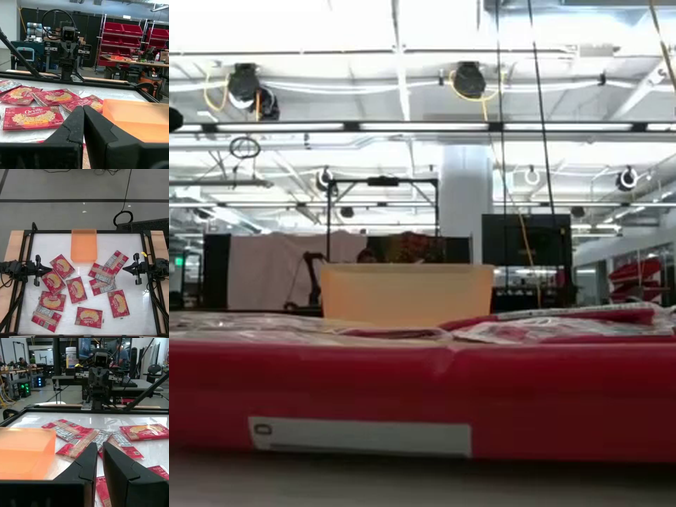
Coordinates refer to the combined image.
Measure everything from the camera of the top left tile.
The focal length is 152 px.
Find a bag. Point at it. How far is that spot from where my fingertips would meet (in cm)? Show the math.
Where the fingertips would meet: pixel (81, 111), depth ≈ 10.9 cm
Bag: pixel (32, 116), depth ≈ 41.3 cm
Forward = object depth − fingertip depth = 41.3 − 10.9 = 30.4 cm
Right of the fingertips ≈ -10.4 cm
Down from the fingertips ≈ 6.7 cm
Total distance = √(forward² + right² + down²) = √(30.4² + (-10.4)² + 6.7²) = 32.8 cm
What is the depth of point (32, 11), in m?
4.60
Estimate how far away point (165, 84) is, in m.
3.22
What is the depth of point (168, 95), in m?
3.16
